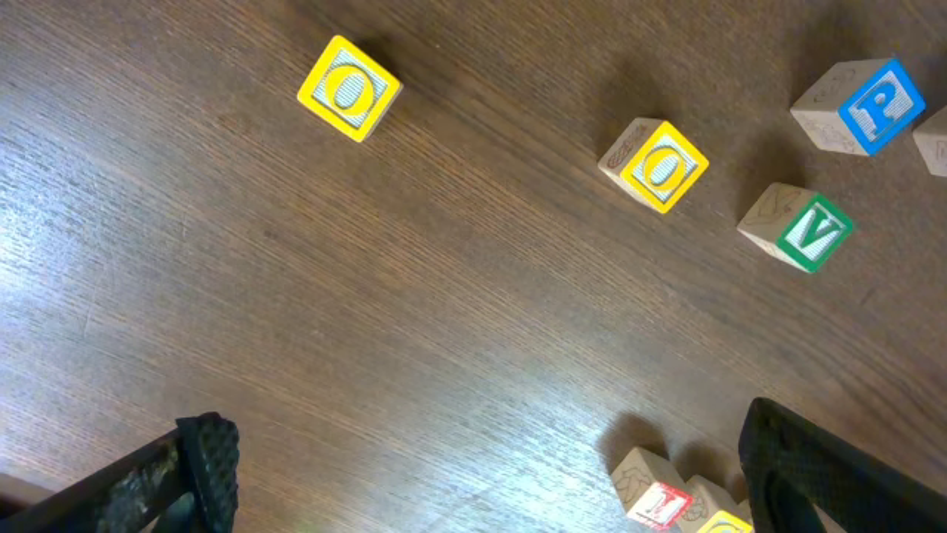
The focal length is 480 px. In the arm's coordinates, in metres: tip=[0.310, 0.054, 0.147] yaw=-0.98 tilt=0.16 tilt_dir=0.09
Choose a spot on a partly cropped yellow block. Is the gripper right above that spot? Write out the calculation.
Partly cropped yellow block: pixel (653, 162)
Going straight down, the gripper lands at: (449, 237)
Gap right in the image ≈ 0.089 m
Gap up in the image ≈ 0.041 m
Image right, in the arm's axes = (cos(yaw), sin(yaw)) = (cos(-0.98), sin(-0.98)) = (0.557, -0.830)
Image up, in the arm's axes = (-sin(yaw), cos(yaw)) = (0.830, 0.557)
Move = gap right · image right + gap up · image up = 0.089 · (0.557, -0.830) + 0.041 · (0.830, 0.557) = (0.084, -0.051) m
Target = tip + move = (0.310, 0.054) + (0.084, -0.051) = (0.394, 0.003) m
Distance to move = √(0.084² + (-0.051)²) = 0.098 m
Lined up (within 0.02 m)? 0.098 ≥ 0.02, so no
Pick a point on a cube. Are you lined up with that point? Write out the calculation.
Cube: pixel (863, 102)
Going straight down, the gripper lands at: (449, 237)
Gap right in the image ≈ 0.181 m
Gap up in the image ≈ 0.067 m
Image right, in the arm's axes = (cos(yaw), sin(yaw)) = (cos(-0.98), sin(-0.98)) = (0.557, -0.830)
Image up, in the arm's axes = (-sin(yaw), cos(yaw)) = (0.830, 0.557)
Move = gap right · image right + gap up · image up = 0.181 · (0.557, -0.830) + 0.067 · (0.830, 0.557) = (0.156, -0.113) m
Target = tip + move = (0.310, 0.054) + (0.156, -0.113) = (0.466, -0.059) m
Distance to move = √(0.156² + (-0.113)²) = 0.193 m
Lined up (within 0.02 m)? 0.193 ≥ 0.02, so no
